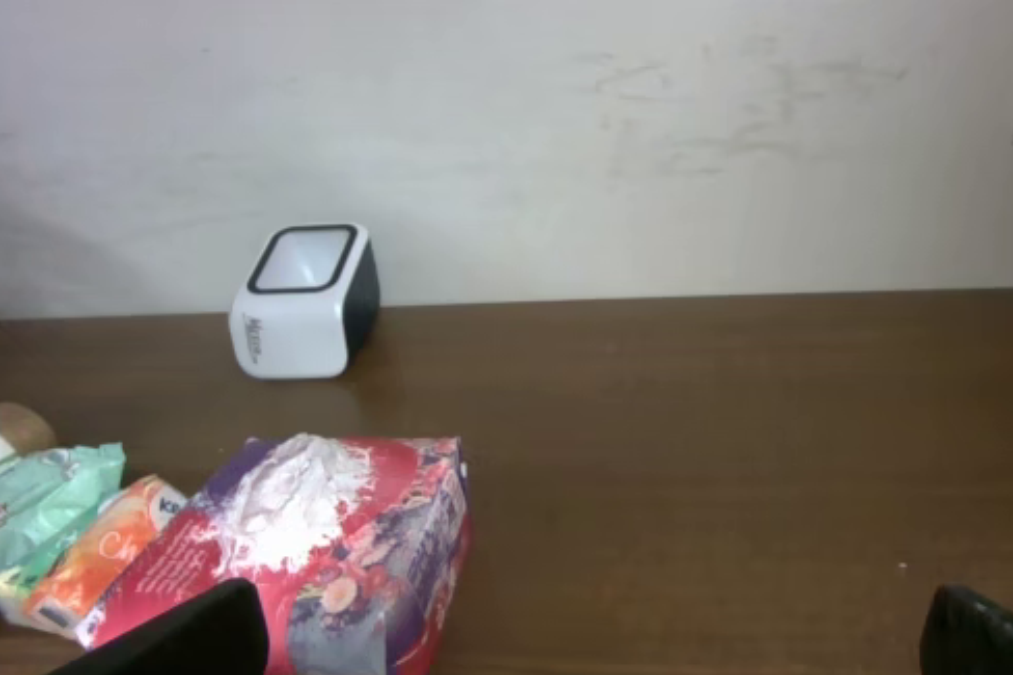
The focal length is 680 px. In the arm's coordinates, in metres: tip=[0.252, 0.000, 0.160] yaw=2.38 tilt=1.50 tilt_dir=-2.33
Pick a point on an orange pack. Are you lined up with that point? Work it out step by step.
Orange pack: pixel (146, 505)
Where the gripper would land if lowered vertically: below the picture
Offset right in the picture ≈ -0.218 m
Offset up in the picture ≈ 0.178 m
Picture right, in the arm's axes = (cos(yaw), sin(yaw)) = (cos(2.38), sin(2.38)) = (-0.724, 0.690)
Picture up, in the arm's axes = (-sin(yaw), cos(yaw)) = (-0.690, -0.724)
Move = offset right × picture right + offset up × picture up = -0.218 × (-0.724, 0.690) + 0.178 × (-0.690, -0.724) = (0.035, -0.279) m
New position = tip + move = (0.252, 0.000) + (0.035, -0.279) = (0.287, -0.279) m
Length of the move = √(0.035² + (-0.279)²) = 0.281 m
Lined up (within 0.02 m)? 0.281 ≥ 0.02, so no
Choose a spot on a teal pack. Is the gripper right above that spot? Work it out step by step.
Teal pack: pixel (7, 518)
Where the gripper would land if lowered vertically: below the picture
Offset right in the picture ≈ -0.299 m
Offset up in the picture ≈ 0.187 m
Picture right, in the arm's axes = (cos(yaw), sin(yaw)) = (cos(2.38), sin(2.38)) = (-0.724, 0.690)
Picture up, in the arm's axes = (-sin(yaw), cos(yaw)) = (-0.690, -0.724)
Move = offset right × picture right + offset up × picture up = -0.299 × (-0.724, 0.690) + 0.187 × (-0.690, -0.724) = (0.087, -0.342) m
New position = tip + move = (0.252, 0.000) + (0.087, -0.342) = (0.339, -0.342) m
Length of the move = √(0.087² + (-0.342)²) = 0.353 m
Lined up (within 0.02 m)? 0.353 ≥ 0.02, so no
